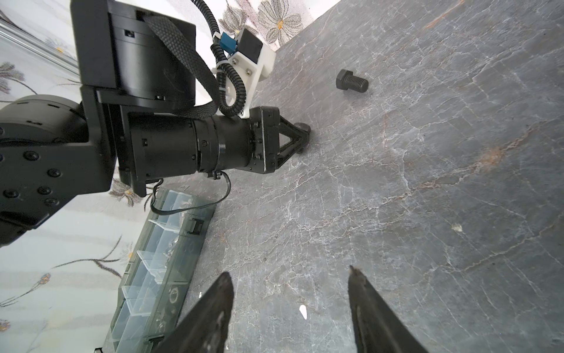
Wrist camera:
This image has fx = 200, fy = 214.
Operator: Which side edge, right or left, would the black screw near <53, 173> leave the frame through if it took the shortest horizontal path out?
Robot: Left.
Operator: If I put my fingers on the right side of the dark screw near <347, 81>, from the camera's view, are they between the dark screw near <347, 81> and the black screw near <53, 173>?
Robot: No.
